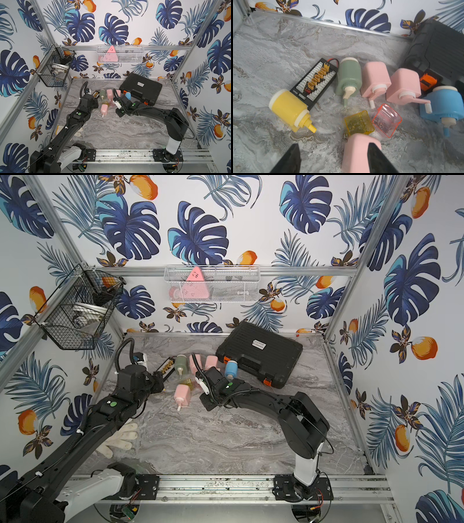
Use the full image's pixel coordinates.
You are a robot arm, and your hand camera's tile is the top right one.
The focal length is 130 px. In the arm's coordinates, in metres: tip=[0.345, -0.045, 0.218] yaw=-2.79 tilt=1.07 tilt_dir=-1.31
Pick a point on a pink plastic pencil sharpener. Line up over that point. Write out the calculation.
Pink plastic pencil sharpener: pixel (357, 160)
Spot straight below the gripper: (319, 162)
Gap right in the picture ≈ 0.059 m
Gap up in the picture ≈ 0.001 m
Picture right, in the arm's axes = (cos(yaw), sin(yaw)) = (cos(-2.79), sin(-2.79)) = (-0.939, -0.344)
Picture up, in the arm's axes = (-sin(yaw), cos(yaw)) = (0.344, -0.939)
Move = gap right × picture right + gap up × picture up = 0.059 × (-0.939, -0.344) + 0.001 × (0.344, -0.939) = (-0.055, -0.021) m
Goal = tip + move = (0.345, -0.045) + (-0.055, -0.021) = (0.290, -0.066) m
Distance to move = √((-0.055)² + (-0.021)²) = 0.059 m
Lined up already (within 0.02 m)? 0.059 ≥ 0.02, so no
